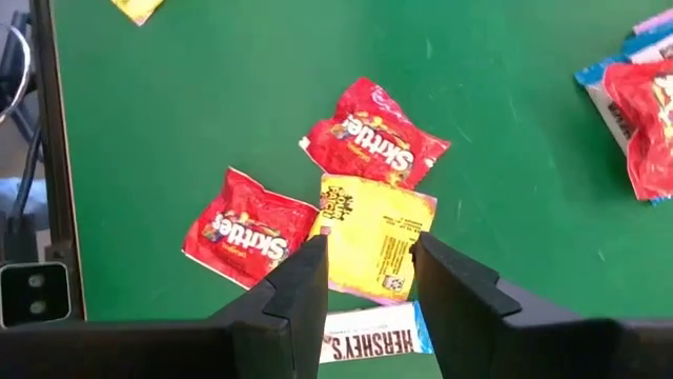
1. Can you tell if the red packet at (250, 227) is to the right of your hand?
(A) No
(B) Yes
A
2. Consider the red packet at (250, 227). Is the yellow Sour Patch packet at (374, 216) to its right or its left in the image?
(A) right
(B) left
A
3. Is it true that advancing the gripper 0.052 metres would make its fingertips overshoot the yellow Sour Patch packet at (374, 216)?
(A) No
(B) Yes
A
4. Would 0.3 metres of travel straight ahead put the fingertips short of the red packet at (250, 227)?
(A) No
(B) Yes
A
